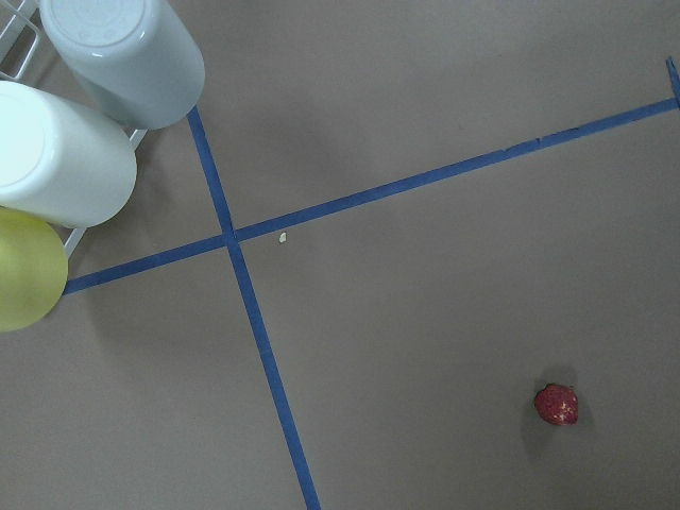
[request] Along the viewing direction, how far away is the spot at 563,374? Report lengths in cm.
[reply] ~40.1 centimeters
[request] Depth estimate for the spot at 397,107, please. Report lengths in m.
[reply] ~0.408 meters
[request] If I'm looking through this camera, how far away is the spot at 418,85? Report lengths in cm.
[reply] ~41.0 centimeters
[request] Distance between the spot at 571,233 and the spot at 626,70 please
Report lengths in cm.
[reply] ~15.1 centimeters
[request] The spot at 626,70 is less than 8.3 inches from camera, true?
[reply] no
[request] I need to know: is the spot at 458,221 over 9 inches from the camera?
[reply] yes
